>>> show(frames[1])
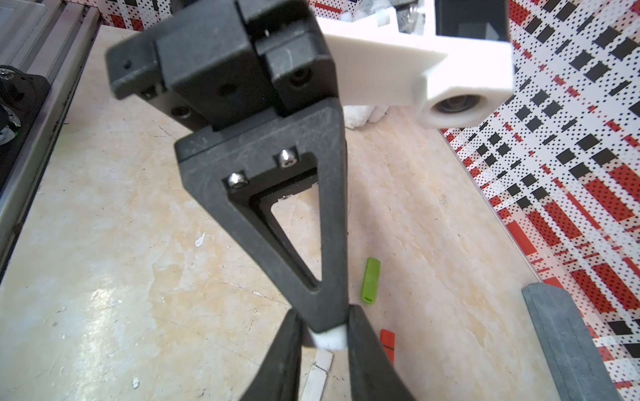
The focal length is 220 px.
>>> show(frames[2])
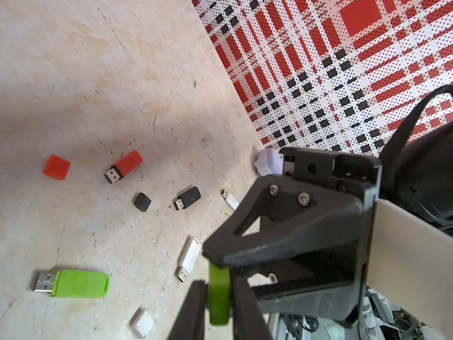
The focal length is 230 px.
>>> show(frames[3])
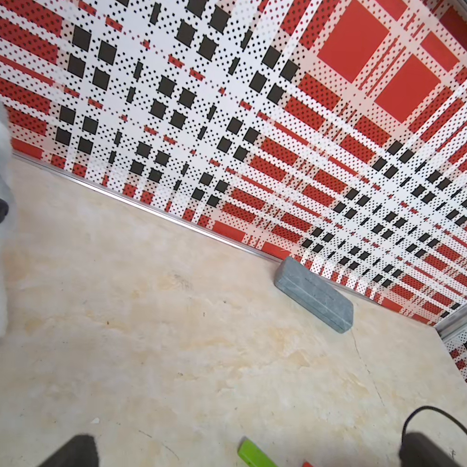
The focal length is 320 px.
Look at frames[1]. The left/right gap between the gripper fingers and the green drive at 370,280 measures 0.063 meters right.
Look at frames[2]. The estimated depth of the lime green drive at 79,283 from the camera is 0.194 meters.
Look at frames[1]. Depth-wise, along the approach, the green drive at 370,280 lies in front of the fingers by 0.160 meters.
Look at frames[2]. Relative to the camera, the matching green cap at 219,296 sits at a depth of 0.091 meters.
